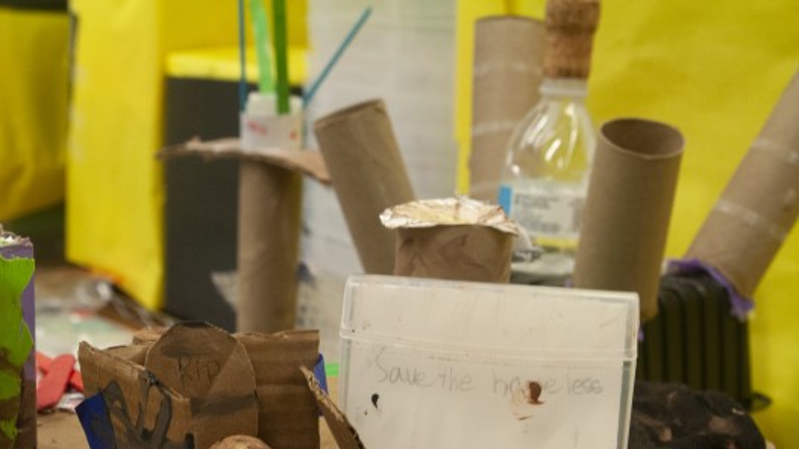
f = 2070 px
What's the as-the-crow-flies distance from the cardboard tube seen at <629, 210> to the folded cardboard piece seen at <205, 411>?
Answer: around 219mm
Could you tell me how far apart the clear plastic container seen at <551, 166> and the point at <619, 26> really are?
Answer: around 110mm
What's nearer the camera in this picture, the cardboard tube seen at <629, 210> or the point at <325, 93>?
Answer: the cardboard tube seen at <629, 210>
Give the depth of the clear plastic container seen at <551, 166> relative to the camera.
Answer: around 940mm
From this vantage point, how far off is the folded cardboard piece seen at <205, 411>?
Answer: around 717mm
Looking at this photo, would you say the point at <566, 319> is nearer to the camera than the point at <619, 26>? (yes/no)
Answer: yes
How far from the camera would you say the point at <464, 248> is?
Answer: around 781mm
